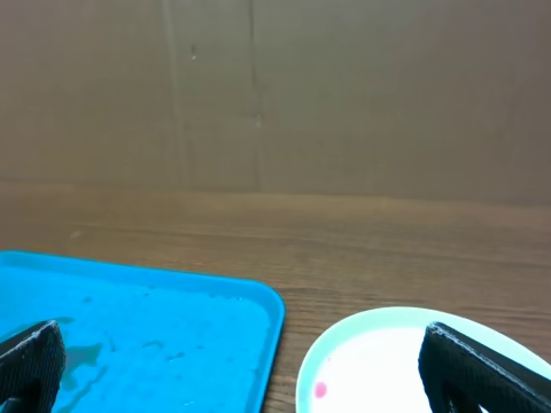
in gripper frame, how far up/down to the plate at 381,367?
Move 17.4 cm down.
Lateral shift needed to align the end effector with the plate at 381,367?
Close to 11.4 cm to the right.
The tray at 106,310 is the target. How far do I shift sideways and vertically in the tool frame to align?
You'd move 14.4 cm to the left and 19.4 cm down.
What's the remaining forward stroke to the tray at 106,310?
It's 23.9 cm.
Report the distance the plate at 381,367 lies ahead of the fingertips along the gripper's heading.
Approximately 14.8 cm.
